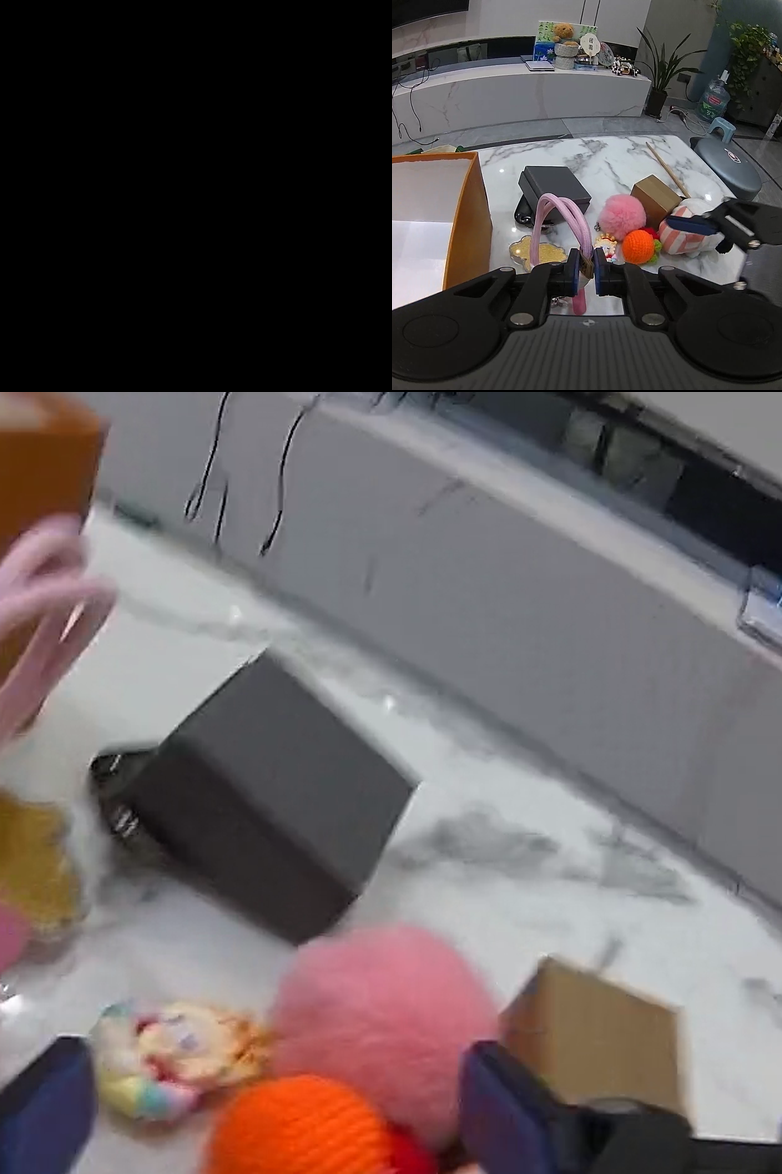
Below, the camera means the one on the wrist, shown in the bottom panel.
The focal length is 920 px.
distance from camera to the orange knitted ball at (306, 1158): 18.9 cm.
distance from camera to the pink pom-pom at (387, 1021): 21.5 cm.
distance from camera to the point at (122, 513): 147.8 cm.
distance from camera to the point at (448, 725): 44.1 cm.
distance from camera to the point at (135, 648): 39.0 cm.
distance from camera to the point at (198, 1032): 22.4 cm.
